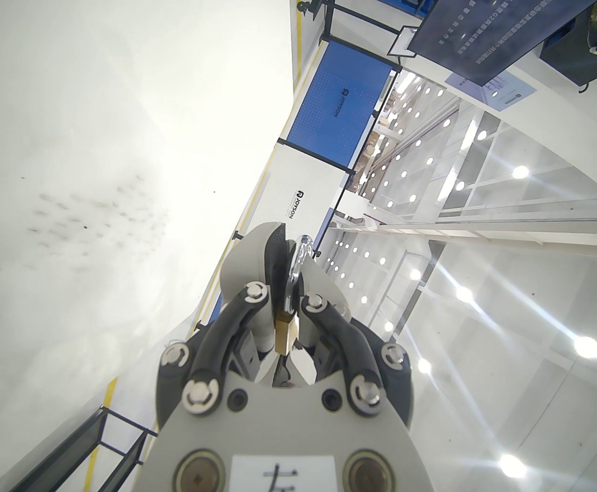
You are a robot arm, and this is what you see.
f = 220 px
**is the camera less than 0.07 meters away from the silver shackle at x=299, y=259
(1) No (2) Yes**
(1) No

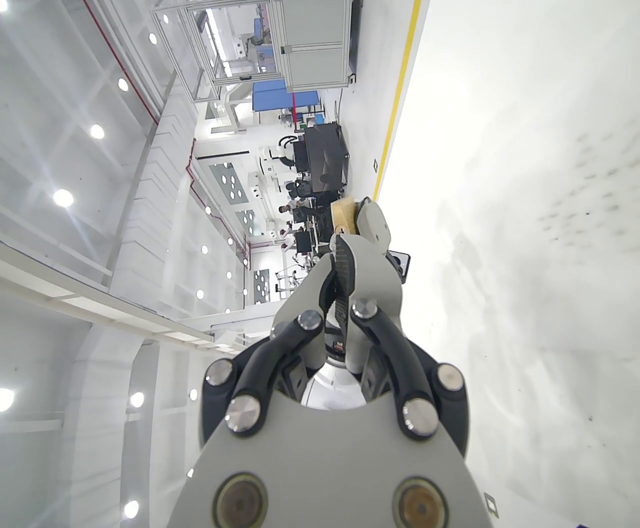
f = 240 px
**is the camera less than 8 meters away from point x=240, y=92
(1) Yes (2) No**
(1) Yes

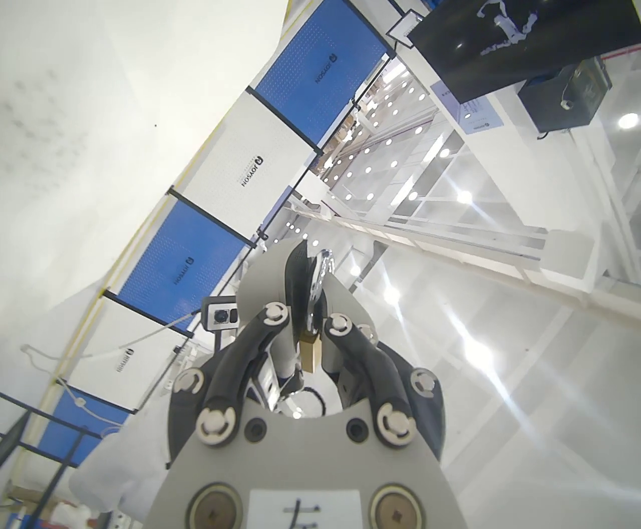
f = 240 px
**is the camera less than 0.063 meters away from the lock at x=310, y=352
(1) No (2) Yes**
(1) No

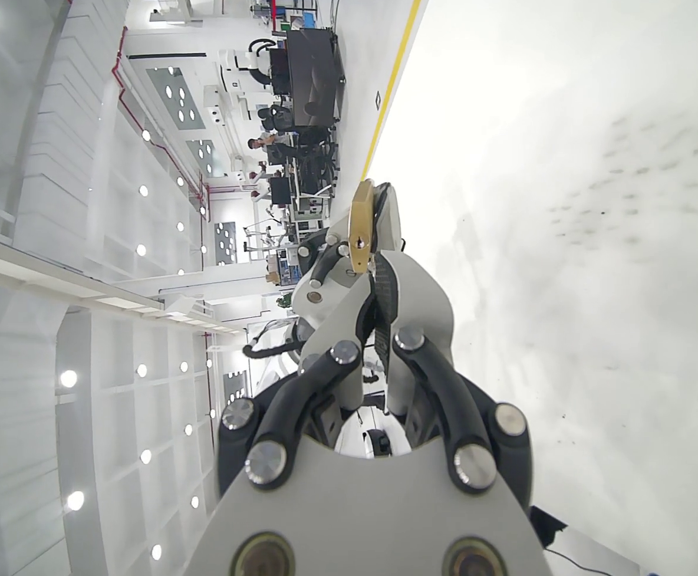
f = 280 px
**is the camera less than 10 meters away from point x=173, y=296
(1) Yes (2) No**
(1) Yes

